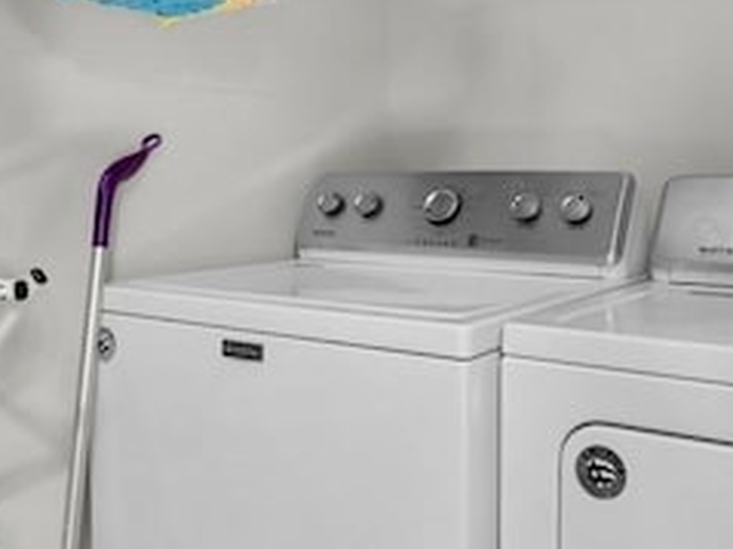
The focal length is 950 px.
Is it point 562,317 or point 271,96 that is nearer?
point 562,317

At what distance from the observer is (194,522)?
4.96 feet

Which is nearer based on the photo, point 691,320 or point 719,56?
point 691,320

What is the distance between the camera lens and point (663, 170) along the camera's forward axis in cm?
200

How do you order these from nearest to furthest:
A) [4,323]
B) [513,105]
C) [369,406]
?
[4,323] < [369,406] < [513,105]

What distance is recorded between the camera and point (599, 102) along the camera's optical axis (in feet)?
6.81

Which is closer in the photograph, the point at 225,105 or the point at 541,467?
the point at 541,467

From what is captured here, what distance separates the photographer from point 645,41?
201 centimetres

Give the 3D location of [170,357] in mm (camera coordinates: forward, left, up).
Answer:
(1508, 312, -128)

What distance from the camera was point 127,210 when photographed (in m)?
1.73

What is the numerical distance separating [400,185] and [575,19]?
1.83 ft

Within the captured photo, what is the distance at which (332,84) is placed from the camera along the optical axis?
2201mm

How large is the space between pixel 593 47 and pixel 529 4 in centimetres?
19

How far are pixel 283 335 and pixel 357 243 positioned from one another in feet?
2.11

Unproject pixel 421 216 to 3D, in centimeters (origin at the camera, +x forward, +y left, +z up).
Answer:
(193, -11, 12)

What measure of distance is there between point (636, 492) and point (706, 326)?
0.80ft

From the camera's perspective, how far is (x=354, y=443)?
4.34 feet

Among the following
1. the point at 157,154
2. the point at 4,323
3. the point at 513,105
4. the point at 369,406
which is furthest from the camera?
the point at 513,105

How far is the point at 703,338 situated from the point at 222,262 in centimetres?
105

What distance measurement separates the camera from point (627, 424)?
1179mm

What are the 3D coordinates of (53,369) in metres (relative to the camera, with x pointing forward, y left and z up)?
(1.60, 0.53, -0.16)

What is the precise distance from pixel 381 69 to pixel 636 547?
4.86 feet

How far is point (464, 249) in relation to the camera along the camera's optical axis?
1837 mm
